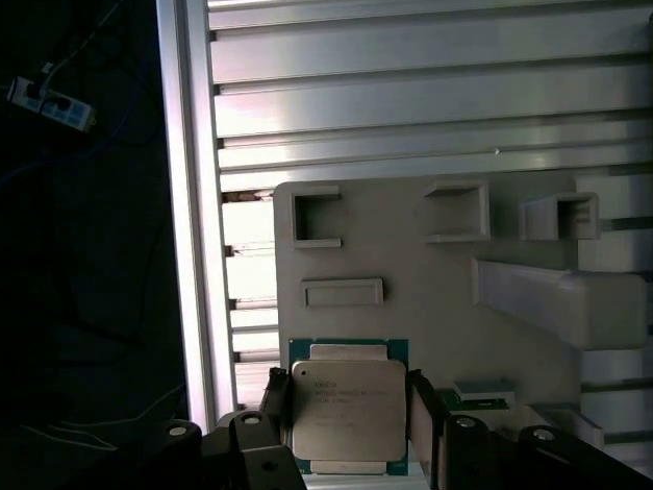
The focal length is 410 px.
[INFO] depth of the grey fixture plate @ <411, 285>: 0.296 meters
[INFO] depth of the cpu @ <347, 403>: 0.150 meters
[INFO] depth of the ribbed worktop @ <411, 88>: 0.301 meters
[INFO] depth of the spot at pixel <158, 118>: 1.145 meters
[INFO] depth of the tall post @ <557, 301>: 0.172 meters
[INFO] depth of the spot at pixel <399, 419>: 0.149 meters
